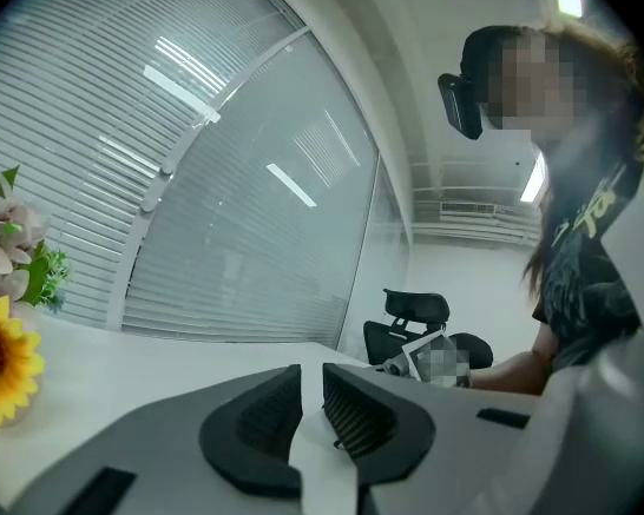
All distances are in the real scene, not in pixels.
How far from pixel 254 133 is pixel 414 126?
8.654 feet

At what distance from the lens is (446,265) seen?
2945 mm

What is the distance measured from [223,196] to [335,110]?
89.8cm

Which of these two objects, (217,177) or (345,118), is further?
(345,118)

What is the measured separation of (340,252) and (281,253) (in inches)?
17.56

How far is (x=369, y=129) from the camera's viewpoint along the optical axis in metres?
1.284

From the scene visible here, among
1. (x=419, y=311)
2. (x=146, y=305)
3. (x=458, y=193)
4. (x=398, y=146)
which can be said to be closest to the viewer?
(x=146, y=305)

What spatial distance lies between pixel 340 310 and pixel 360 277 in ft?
1.012

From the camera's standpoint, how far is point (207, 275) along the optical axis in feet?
1.379

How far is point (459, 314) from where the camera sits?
99.07 inches

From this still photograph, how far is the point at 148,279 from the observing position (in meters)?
0.292

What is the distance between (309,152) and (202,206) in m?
0.542

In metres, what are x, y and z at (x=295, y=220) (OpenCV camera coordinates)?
(-0.104, -0.147, 0.700)

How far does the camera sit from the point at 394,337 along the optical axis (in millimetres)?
779

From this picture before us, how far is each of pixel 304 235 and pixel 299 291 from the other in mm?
245

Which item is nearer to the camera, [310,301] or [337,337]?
[310,301]

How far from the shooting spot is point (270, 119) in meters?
0.549

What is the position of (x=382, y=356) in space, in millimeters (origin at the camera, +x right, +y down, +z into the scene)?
(335, 526, 857)

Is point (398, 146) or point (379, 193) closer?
point (379, 193)

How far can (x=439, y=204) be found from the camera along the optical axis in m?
3.118

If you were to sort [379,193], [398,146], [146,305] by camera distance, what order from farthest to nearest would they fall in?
[398,146] > [379,193] > [146,305]

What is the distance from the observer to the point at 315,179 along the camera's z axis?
788 mm

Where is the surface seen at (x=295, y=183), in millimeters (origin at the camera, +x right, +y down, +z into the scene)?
(-102, -299, 685)
